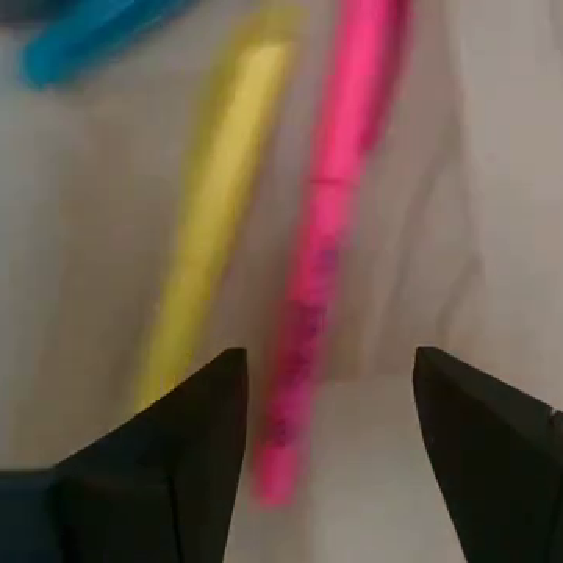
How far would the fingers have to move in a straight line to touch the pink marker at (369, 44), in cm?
7.4 centimeters.
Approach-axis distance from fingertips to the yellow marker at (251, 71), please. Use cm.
2.5 centimeters.
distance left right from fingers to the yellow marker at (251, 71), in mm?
19 millimeters left.
